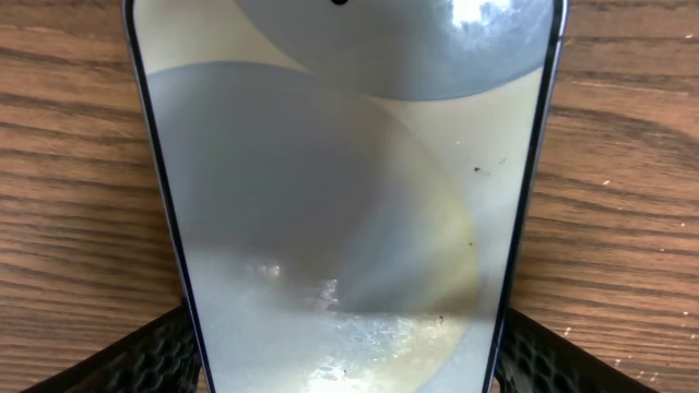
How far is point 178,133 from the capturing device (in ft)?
0.23

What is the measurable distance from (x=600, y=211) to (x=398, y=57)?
0.06 meters

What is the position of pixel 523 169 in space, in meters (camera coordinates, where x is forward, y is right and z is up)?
(0.072, 0.035, 0.006)

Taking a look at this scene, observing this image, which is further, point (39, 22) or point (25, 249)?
point (25, 249)

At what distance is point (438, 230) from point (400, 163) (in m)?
0.02

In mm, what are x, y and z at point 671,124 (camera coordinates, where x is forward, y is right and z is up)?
(75, 68, 15)

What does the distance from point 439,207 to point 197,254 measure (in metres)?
0.06

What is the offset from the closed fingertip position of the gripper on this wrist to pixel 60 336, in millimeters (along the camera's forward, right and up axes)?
(5, -82, -6)

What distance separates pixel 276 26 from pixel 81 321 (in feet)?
0.32

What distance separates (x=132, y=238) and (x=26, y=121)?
3.3cm

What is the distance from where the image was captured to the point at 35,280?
93 mm

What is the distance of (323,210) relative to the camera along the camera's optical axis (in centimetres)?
7.5

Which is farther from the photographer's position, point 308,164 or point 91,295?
point 91,295

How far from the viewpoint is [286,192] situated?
74mm

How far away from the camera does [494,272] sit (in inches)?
3.17

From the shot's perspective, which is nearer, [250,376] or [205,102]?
[205,102]

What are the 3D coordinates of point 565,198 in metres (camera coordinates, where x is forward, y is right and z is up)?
(0.081, 0.049, 0.000)

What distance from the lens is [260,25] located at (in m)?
0.06

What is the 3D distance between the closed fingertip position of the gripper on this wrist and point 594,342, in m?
0.07

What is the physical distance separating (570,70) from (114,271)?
11.7 centimetres

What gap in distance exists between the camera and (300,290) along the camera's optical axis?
0.271 feet

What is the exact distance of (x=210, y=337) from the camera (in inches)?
3.52

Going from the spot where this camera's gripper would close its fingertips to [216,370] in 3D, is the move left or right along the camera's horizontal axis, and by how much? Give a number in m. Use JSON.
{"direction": "left", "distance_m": 0.034}

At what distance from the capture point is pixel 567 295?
0.301ft
